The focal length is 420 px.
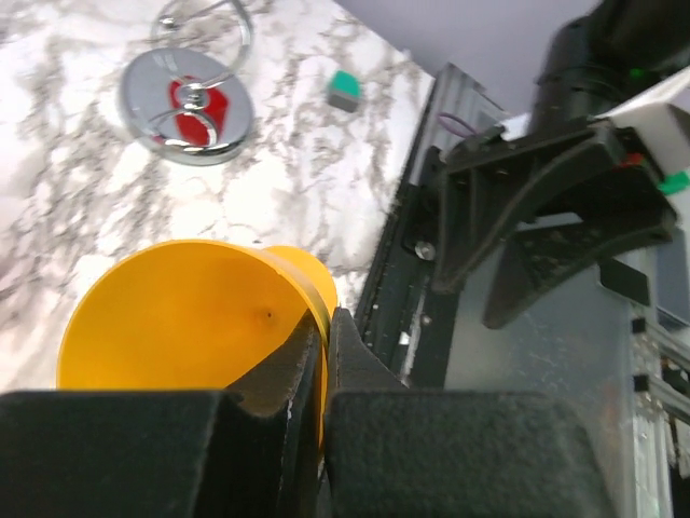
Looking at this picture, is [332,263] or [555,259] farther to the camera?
[332,263]

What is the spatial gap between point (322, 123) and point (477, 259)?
0.400 meters

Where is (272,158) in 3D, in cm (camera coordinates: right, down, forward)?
(-9.5, -13.1, 52.4)

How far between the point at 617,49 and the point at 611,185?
83 mm

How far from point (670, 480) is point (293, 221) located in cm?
72.4

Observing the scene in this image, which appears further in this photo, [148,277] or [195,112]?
[195,112]

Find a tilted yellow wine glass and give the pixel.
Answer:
(184, 317)

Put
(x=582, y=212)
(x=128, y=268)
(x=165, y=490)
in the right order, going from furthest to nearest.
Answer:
(x=582, y=212)
(x=128, y=268)
(x=165, y=490)

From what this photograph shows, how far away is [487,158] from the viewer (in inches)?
9.98

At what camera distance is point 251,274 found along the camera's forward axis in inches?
6.94

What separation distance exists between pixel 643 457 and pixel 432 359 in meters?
0.429

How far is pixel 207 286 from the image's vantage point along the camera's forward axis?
172 millimetres

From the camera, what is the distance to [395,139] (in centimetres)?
64.0

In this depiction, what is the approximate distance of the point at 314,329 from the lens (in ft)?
0.398

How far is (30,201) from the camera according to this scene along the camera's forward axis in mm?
382

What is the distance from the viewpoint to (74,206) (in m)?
0.398

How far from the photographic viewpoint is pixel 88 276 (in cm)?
38.4

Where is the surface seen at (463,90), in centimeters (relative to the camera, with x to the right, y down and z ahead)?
(20.8, -31.7, 76.5)
